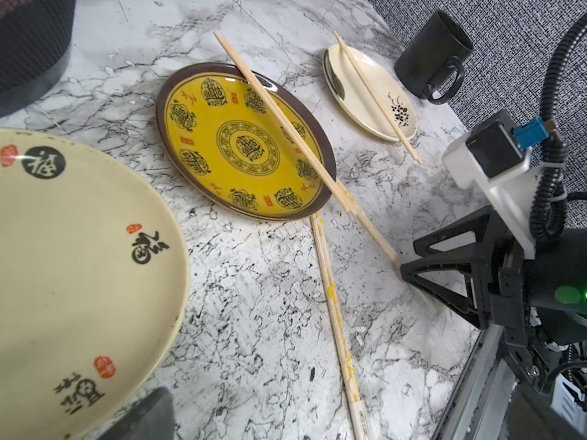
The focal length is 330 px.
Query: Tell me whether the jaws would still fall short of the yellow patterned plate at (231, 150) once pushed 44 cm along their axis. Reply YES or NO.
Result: NO
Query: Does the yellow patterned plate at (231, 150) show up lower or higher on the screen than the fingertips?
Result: In the picture, the yellow patterned plate at (231, 150) appears higher than the fingertips.
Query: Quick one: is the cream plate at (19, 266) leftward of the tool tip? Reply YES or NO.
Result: YES
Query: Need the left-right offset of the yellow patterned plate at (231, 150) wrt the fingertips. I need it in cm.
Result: 8.1 cm left to line up with the yellow patterned plate at (231, 150).
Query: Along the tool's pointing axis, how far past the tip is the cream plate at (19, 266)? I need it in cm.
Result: That'd be 6.8 cm.
